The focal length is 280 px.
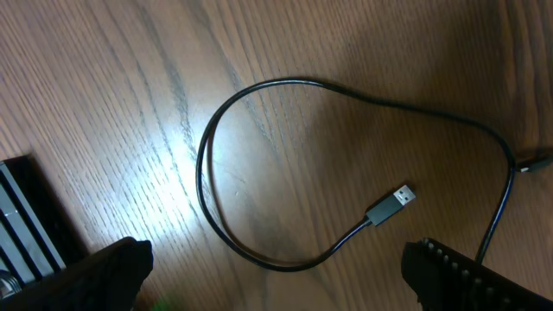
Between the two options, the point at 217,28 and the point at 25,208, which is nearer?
the point at 217,28

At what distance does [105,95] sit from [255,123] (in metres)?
0.128

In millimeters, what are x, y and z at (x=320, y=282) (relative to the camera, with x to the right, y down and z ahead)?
(38, 114, 253)

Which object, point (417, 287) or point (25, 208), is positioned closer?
point (417, 287)

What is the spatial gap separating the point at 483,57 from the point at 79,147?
1.103 feet

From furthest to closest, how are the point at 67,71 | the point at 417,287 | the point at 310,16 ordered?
the point at 67,71 → the point at 310,16 → the point at 417,287

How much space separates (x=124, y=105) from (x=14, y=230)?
0.148 m

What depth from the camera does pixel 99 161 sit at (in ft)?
0.802

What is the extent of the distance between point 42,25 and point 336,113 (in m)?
0.247

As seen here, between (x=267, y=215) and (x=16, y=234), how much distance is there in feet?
0.722

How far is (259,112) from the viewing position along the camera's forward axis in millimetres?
226

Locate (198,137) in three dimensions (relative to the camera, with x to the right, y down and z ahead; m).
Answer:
(-0.066, -0.015, 0.234)

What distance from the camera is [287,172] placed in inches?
9.24

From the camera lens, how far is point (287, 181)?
9.30 inches

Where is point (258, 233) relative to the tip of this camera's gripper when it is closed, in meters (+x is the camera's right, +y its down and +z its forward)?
(-0.016, 0.035, 0.152)

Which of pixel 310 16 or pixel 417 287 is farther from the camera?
pixel 310 16

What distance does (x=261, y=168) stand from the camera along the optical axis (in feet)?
0.772

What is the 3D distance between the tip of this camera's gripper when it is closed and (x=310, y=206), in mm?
147

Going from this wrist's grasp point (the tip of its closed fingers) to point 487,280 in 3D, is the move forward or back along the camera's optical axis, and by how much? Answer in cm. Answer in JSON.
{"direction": "back", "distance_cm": 2.9}

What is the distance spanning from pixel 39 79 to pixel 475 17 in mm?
348

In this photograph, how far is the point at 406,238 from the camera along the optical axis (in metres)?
0.239

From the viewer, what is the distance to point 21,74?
234mm

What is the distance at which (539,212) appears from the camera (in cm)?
22.7

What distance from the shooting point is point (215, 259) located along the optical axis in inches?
10.06

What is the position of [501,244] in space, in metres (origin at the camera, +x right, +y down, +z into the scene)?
(0.189, 0.075, 0.234)

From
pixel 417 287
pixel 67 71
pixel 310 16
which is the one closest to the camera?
pixel 417 287

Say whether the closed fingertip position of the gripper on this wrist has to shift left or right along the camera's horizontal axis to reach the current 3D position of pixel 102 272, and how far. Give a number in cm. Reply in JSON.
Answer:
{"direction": "left", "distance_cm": 4.7}
